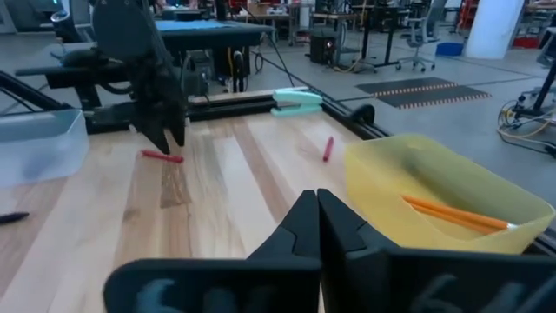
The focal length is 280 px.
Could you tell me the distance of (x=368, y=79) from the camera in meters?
4.084

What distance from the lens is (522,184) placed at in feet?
6.000

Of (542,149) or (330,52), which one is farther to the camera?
(330,52)

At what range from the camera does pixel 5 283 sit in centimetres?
26.8

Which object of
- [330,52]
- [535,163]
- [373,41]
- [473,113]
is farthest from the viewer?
[373,41]

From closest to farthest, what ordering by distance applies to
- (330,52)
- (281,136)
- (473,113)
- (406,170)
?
(406,170), (281,136), (473,113), (330,52)

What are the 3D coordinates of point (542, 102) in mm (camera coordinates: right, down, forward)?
(2391, -510, 2577)

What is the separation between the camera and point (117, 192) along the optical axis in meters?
0.392

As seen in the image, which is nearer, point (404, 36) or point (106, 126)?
point (106, 126)

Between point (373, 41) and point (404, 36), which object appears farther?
point (373, 41)

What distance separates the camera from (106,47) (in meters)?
0.323

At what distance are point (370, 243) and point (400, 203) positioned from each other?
0.234 meters

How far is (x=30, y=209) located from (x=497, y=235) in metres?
0.523

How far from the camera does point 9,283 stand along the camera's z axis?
26.8 centimetres

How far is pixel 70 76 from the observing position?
2.650 feet

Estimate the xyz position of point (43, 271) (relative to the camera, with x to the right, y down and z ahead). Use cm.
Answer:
(-23.9, 11.4, 27.8)

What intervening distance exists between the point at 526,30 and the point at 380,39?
2.696 m

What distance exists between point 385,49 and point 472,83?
5.502ft

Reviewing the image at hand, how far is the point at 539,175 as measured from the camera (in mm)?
1927

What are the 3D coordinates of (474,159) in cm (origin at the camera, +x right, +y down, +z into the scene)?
(144.4, 1.5, 211.1)

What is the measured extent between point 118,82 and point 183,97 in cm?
57.9

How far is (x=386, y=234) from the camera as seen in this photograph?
12.52 inches

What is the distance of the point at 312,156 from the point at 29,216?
0.399 m
